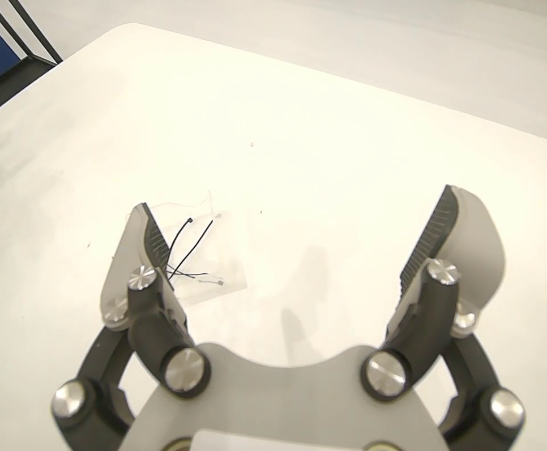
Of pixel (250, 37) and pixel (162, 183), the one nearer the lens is pixel (162, 183).
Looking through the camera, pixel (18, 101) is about 48 cm away.
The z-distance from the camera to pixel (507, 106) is 116 cm.
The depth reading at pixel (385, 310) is 25 cm.
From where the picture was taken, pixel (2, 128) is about 45 cm away.
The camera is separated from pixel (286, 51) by 159 cm.
